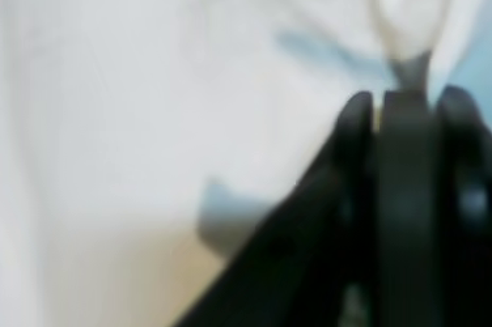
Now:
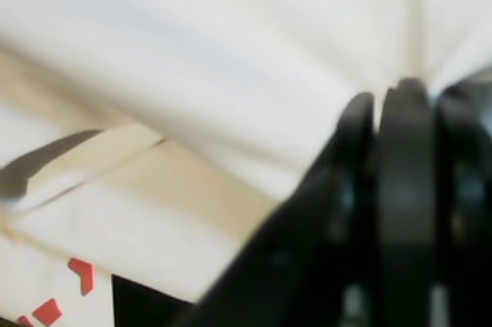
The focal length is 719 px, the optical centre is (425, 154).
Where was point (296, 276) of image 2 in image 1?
on the gripper
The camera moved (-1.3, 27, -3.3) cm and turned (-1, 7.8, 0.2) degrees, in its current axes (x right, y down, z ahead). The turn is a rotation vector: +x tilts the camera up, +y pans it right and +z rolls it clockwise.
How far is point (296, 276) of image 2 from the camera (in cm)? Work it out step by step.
Match in image 1: it moves with the camera, so can't triangulate
Depth by eye ≈ 7.7 cm
